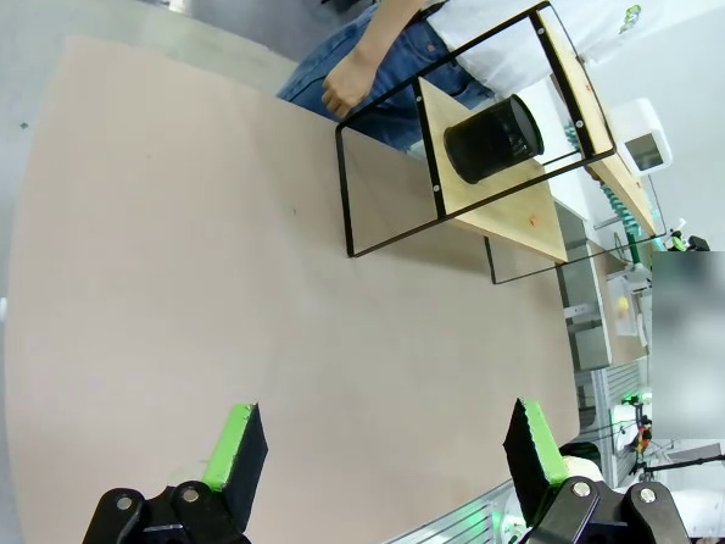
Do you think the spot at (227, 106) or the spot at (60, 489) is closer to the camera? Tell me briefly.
The spot at (60, 489).
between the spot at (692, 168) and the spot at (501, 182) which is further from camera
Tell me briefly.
The spot at (692, 168) is further.
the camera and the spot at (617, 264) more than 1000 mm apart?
yes
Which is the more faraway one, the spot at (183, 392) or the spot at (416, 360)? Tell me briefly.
It's the spot at (416, 360).
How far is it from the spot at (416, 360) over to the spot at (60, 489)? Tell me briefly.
Around 491 mm.
